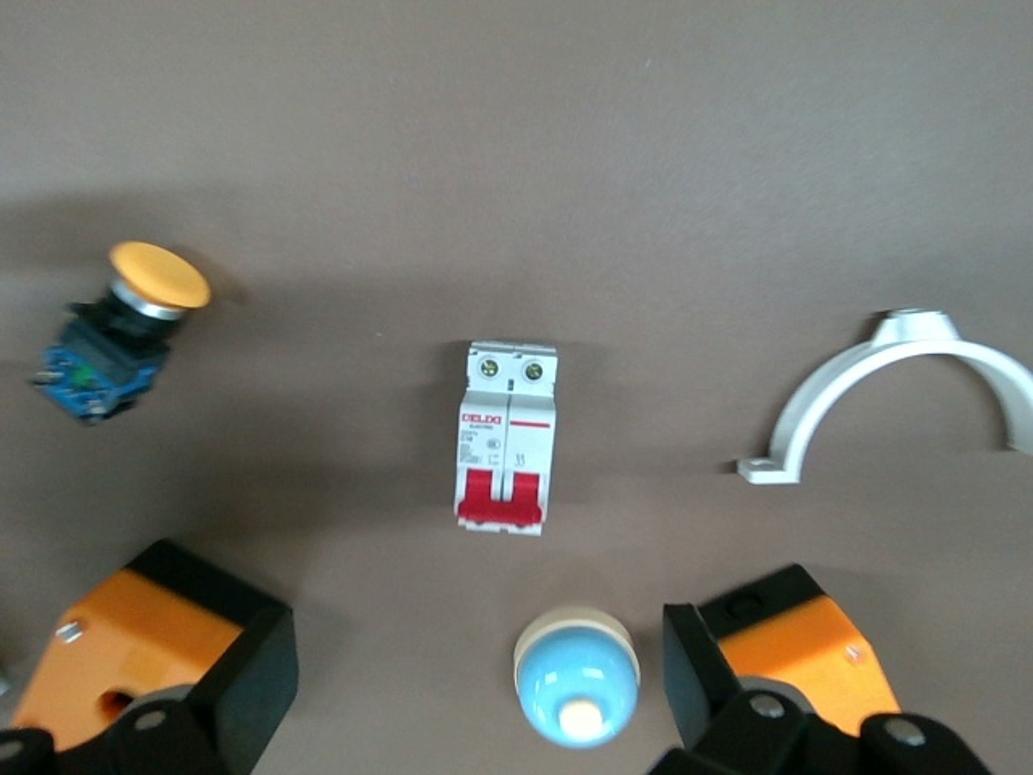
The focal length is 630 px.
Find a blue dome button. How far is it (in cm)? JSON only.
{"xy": [577, 675], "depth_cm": 28.9}
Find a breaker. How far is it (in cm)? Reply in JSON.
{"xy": [509, 438], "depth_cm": 23.8}
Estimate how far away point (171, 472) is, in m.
0.312
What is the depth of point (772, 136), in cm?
26.9
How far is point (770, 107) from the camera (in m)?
0.267
